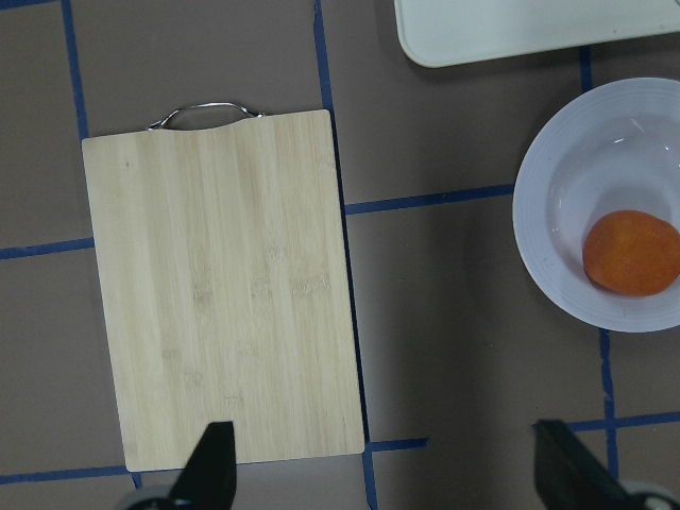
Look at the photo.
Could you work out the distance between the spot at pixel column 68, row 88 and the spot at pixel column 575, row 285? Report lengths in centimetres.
51.5 centimetres
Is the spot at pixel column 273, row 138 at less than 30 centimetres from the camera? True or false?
false
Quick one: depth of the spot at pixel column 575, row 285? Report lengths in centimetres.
44.4 centimetres
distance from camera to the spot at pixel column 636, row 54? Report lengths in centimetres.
45.2 centimetres
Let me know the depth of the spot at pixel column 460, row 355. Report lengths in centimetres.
48.2 centimetres
